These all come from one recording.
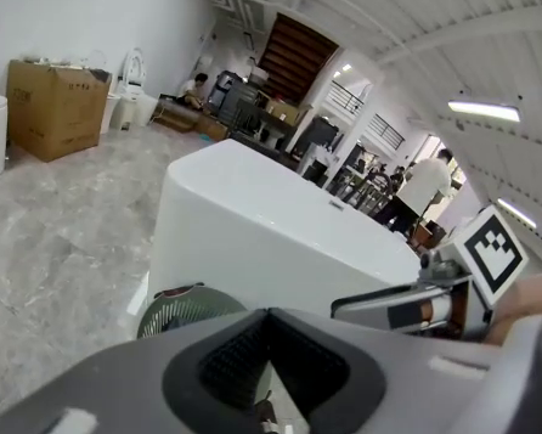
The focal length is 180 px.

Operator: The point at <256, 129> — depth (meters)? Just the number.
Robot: 2.886
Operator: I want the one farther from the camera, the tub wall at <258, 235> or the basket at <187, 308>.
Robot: basket
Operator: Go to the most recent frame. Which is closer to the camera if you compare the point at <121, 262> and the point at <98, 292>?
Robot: point at <98, 292>
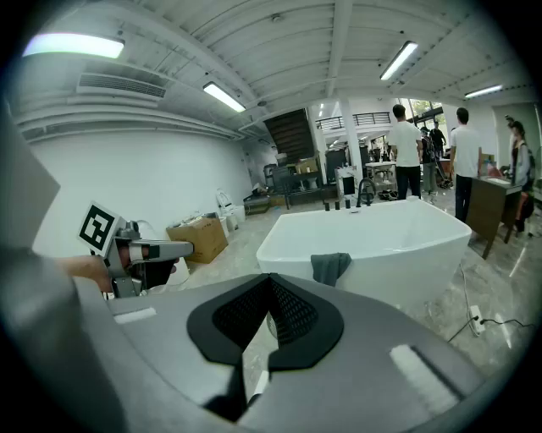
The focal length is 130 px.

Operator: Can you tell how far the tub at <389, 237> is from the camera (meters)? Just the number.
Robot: 0.904
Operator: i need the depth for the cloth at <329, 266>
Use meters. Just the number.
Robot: 0.559
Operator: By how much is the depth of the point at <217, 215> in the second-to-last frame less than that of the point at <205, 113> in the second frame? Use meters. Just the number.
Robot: 1.910
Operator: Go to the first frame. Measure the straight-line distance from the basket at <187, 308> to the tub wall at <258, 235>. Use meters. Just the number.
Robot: 0.334
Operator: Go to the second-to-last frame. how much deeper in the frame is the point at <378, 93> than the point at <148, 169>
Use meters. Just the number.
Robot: 1.378
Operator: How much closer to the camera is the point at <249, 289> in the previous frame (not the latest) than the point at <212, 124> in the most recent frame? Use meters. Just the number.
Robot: 1.924
